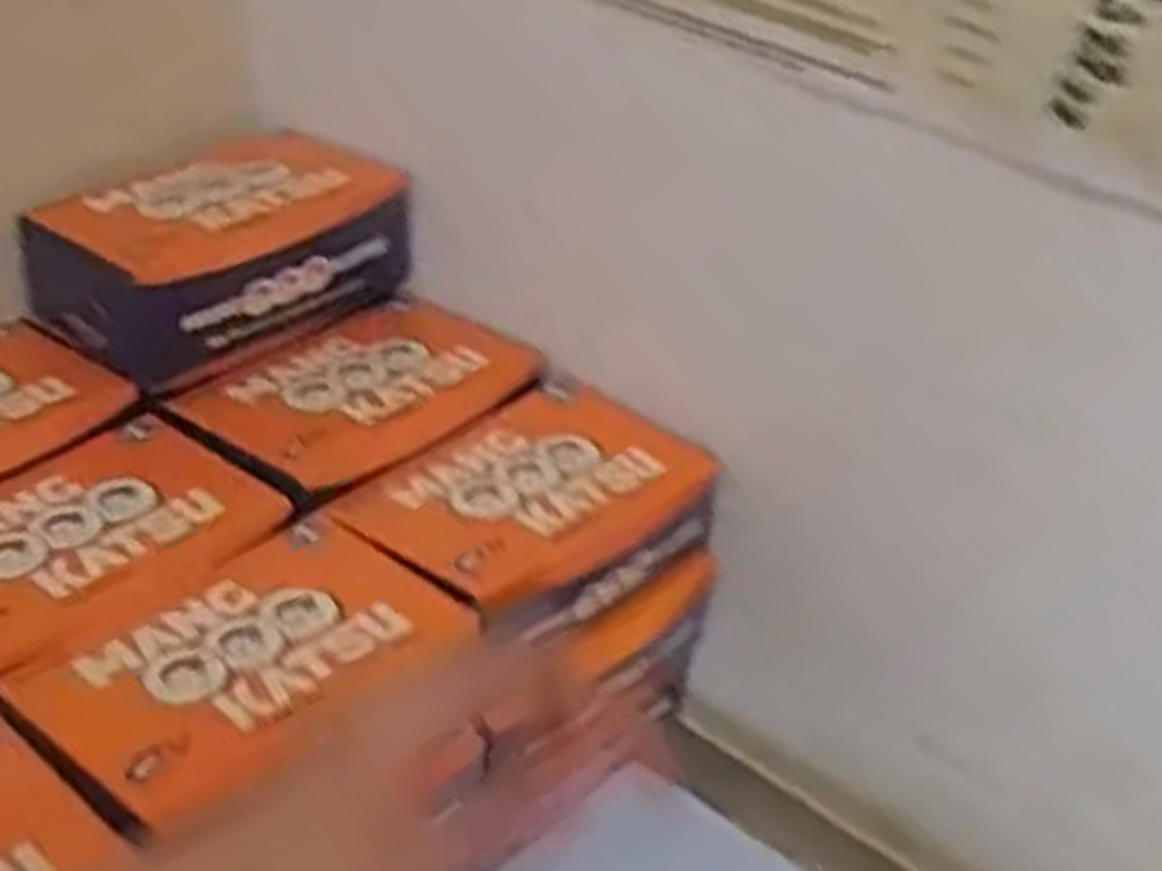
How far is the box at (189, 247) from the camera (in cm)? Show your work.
Opposite edges: (29, 314), (408, 184)
Physical size ≈ 21.2 cm
Apparent size = √((408 - 29)² + (314 - 184)²) = 401 px
Focal length ≈ 1540 px
Depth = focal length × physical size / apparent size = 1540 × 21.2 / 401 = 81.4 cm
